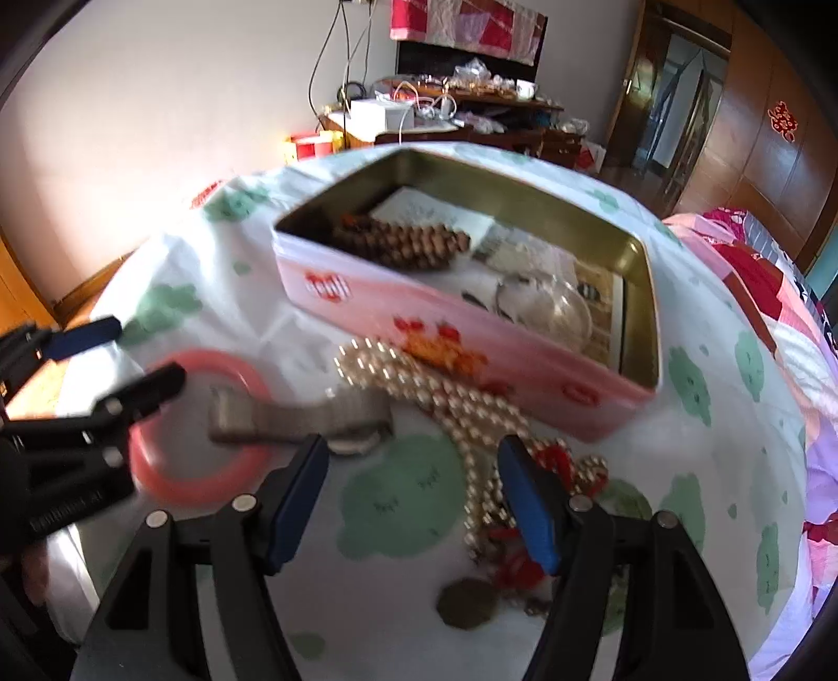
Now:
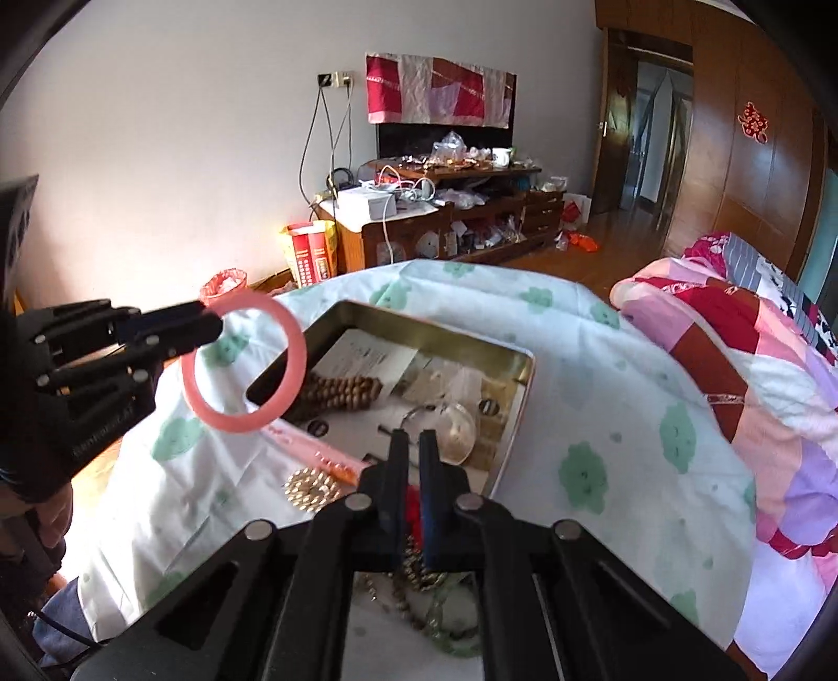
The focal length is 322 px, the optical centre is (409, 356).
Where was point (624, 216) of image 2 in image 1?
[634, 174]
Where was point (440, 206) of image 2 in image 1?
[459, 126]
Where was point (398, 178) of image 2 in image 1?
[416, 95]
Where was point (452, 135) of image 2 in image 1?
[475, 61]
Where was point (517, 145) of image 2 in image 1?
[540, 84]
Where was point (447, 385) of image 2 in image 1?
[537, 261]
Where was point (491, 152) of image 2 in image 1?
[515, 83]
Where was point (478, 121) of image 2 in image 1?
[504, 53]
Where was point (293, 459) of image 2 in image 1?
[339, 330]
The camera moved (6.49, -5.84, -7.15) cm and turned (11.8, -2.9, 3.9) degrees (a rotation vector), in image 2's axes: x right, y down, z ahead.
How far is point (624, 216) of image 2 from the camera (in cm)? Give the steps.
Match in image 1: (634, 174)
Lens distortion: too large to triangulate
Estimated depth ~ 281.7 cm
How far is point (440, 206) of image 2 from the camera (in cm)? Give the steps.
Match in image 1: (459, 126)
Lens distortion: too large to triangulate
Estimated depth ~ 123.2 cm
